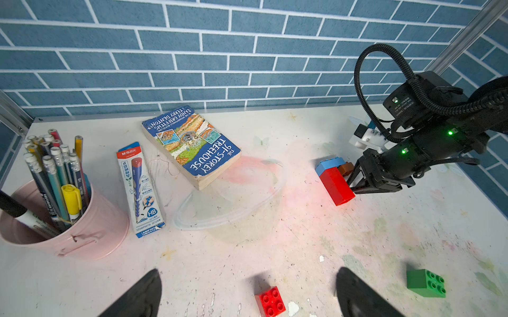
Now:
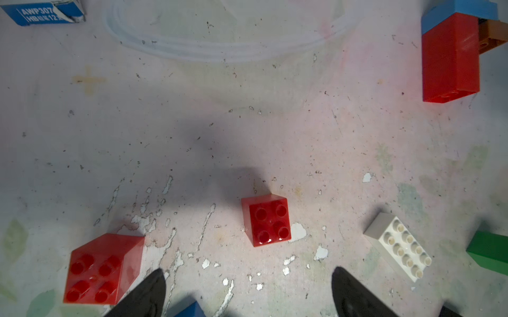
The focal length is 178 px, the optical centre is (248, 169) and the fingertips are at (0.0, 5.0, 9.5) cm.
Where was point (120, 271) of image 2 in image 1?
out of view
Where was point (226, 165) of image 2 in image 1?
[241, 276]
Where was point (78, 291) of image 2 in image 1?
out of view
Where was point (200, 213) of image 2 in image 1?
[233, 312]
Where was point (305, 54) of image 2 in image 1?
[266, 204]
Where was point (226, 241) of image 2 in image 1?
out of view
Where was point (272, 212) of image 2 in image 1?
[271, 296]
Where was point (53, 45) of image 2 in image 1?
[152, 241]
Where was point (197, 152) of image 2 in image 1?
[225, 274]
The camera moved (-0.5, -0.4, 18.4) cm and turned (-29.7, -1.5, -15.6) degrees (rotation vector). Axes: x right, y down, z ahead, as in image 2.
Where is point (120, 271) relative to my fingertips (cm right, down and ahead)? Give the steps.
In image 1: out of view, so can't triangulate
Depth by eye ≈ 11.9 cm
Right of the camera ≈ -8.6 cm
Down from the camera ≈ 6.4 cm
From the fingertips = (right, down, depth) - fingertips = (-8.6, 6.4, 11.9) - (0.0, 5.0, 9.5) = (-8.6, 1.4, 2.4) cm
If I closed now, would that point be between the fingertips? no
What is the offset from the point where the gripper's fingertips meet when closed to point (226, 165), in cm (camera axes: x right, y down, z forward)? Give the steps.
In image 1: (241, 276)
Lens distortion: small
With the camera's turn undone = (241, 276) rotated by (29.7, 1.5, 15.6) degrees = (233, 170)
Parallax in x = 233 - 226 = 7 px, too small to triangulate
Depth by eye ≈ 17.0 cm
Right of the camera = (x - centre x) × depth / focal length = (226 - 248) × 17.0 / 178 = -2.1 cm
Down from the camera = (y - centre y) × depth / focal length = (165 - 169) × 17.0 / 178 = -0.4 cm
From the fingertips = (right, down, depth) - fingertips = (-2.1, -0.4, 17.0) - (0.0, 5.0, 9.5) = (-2.1, -5.4, 7.5) cm
If I closed now, would that point be between the fingertips? no
